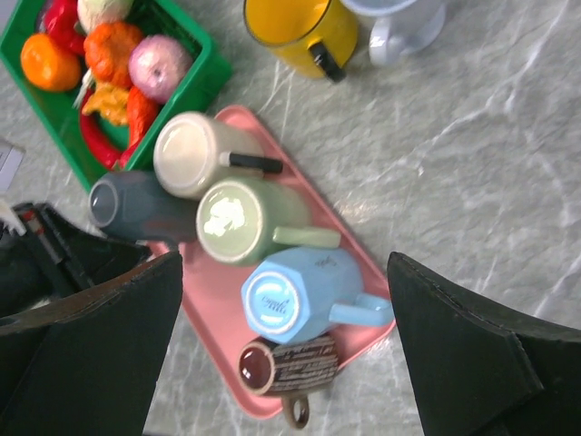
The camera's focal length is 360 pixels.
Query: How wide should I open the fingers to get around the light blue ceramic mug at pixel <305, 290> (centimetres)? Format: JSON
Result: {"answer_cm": 7.0}
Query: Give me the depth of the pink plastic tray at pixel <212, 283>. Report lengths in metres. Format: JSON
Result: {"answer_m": 0.432}
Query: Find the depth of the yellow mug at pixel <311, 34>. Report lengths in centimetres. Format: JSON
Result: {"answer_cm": 29.7}
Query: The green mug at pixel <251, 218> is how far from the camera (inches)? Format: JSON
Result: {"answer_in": 12.1}
